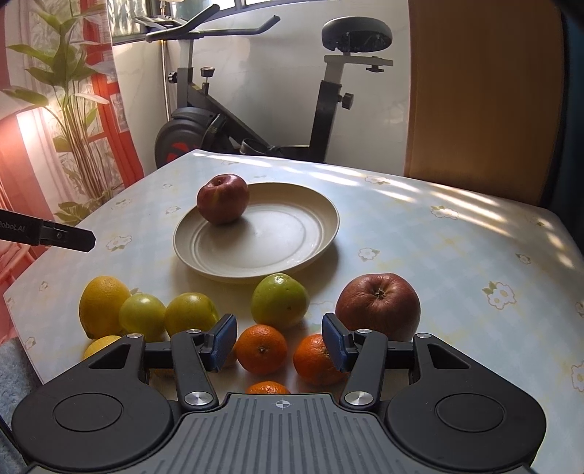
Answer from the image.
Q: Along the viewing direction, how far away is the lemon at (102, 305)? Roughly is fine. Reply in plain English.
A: Looks like 207 millimeters.
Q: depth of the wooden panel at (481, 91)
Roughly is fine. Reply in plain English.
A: It's 308 millimeters away.
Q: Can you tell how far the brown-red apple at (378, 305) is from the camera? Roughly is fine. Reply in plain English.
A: The depth is 174 millimeters.
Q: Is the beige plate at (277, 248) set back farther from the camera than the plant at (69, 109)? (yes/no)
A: no
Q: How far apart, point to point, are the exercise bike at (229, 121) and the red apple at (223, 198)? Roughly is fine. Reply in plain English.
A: About 742 millimeters.
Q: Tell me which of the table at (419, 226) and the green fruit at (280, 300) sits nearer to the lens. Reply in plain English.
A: Closer: the green fruit
